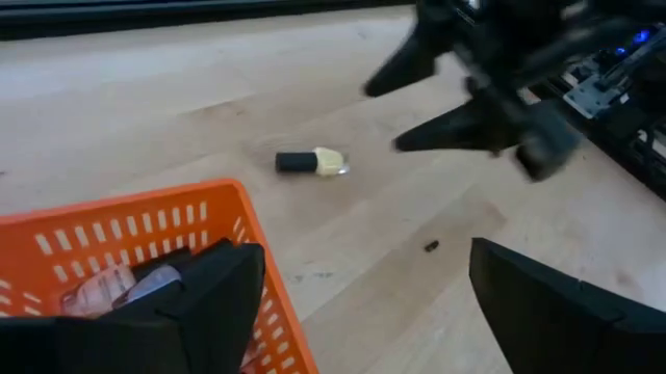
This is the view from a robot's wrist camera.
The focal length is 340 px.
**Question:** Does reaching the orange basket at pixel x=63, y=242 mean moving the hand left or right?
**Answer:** left

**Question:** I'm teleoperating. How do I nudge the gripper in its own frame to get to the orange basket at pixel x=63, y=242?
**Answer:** left: 0.138 m, down: 0.021 m, forward: 0.041 m

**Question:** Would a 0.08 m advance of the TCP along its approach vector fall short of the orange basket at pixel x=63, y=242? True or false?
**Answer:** false

